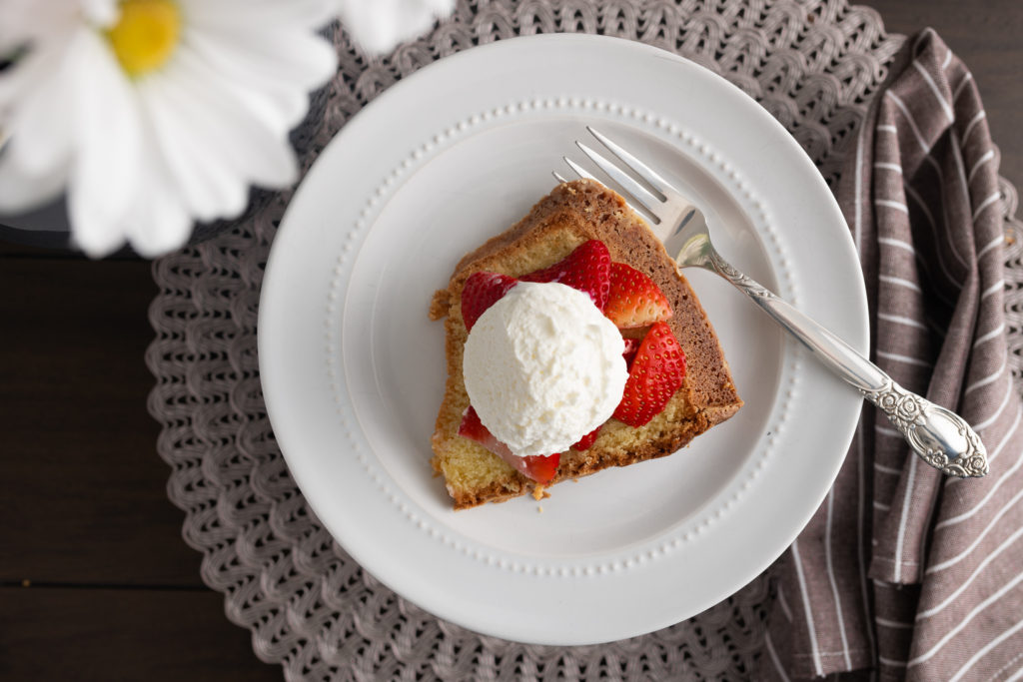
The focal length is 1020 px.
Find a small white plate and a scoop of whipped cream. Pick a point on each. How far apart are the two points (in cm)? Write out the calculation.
Small white plate: at (398, 366), depth ≈ 38.0 cm
Scoop of whipped cream: at (544, 368), depth ≈ 31.9 cm
Gap across the image ≈ 5.2 cm
Depth gap = 38.0 - 31.9 = 6.1 cm
Straight-line distance = sqrt(gap across the image^2 + depth gap^2) = sqrt(5.2^2 + 6.1^2) = 8.0 cm
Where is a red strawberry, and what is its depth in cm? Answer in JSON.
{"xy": [651, 376], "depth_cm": 34.4}
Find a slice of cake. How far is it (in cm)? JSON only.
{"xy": [638, 325], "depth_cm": 34.5}
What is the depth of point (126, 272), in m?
0.397
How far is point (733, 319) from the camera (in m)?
0.376
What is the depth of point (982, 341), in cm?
36.4
